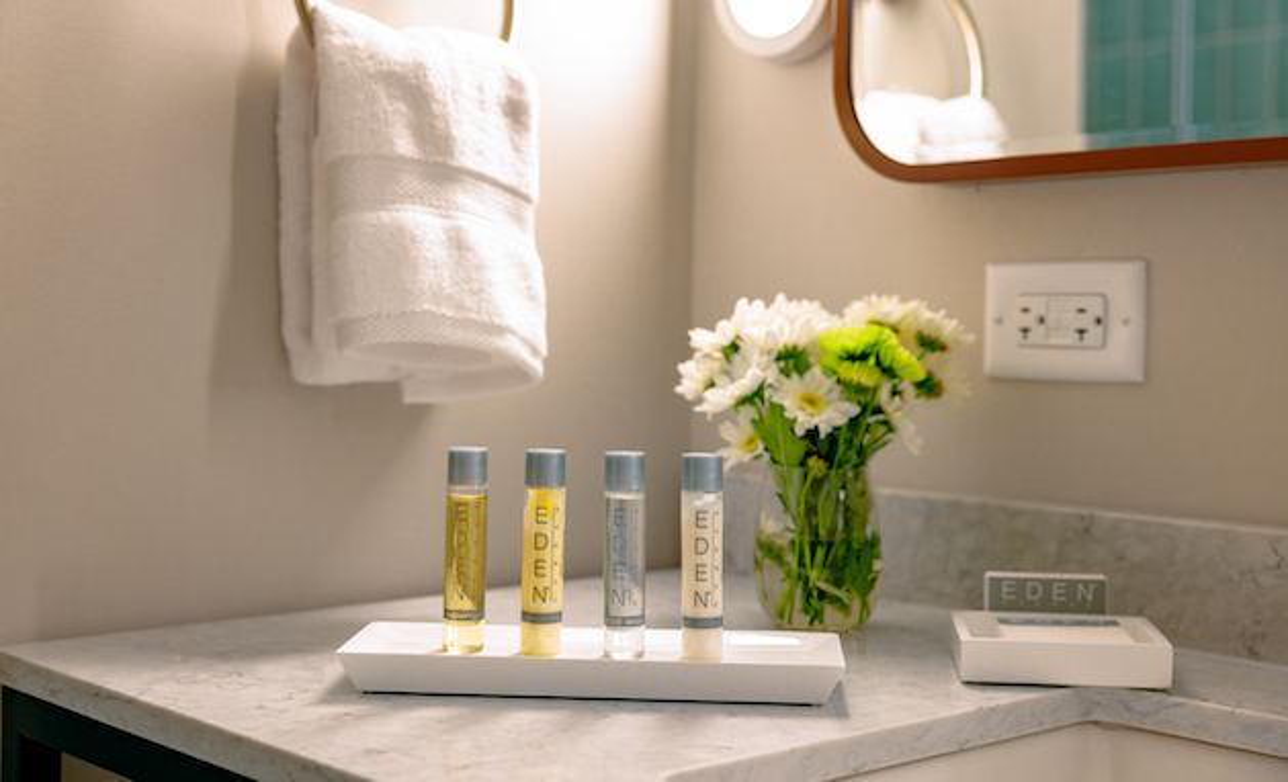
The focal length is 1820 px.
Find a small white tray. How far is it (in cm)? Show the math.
Location: (590, 668)
Edge pixels: (340, 660), (844, 668)
Size in the image = √((844 - 340)² + (668 - 660)²) = 504 px
Physical size ≈ 26.0 cm
Depth = focal length × physical size / size in the image = 1820 × 26.0 / 504 = 93.9 cm
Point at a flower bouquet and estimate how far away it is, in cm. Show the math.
Location: (820, 435)
Edge pixels: (803, 627), (828, 316)
Size in the image = √((828 - 803)² + (627 - 316)²) = 312 px
Physical size ≈ 18.8 cm
Depth = focal length × physical size / size in the image = 1820 × 18.8 / 312 = 109.7 cm
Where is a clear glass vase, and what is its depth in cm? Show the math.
Location: (818, 549)
Edge pixels: (809, 467), (824, 629)
Size in the image = √((824 - 809)² + (629 - 467)²) = 163 px
Physical size ≈ 9.8 cm
Depth = focal length × physical size / size in the image = 1820 × 9.8 / 163 = 109.4 cm
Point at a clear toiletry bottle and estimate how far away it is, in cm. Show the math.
Location: (465, 551)
Edge pixels: (461, 654), (467, 449)
Size in the image = √((467 - 461)² + (654 - 449)²) = 205 px
Physical size ≈ 10.7 cm
Depth = focal length × physical size / size in the image = 1820 × 10.7 / 205 = 95.0 cm
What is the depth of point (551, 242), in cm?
125.9
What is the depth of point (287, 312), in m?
1.104
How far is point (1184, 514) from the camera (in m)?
1.095
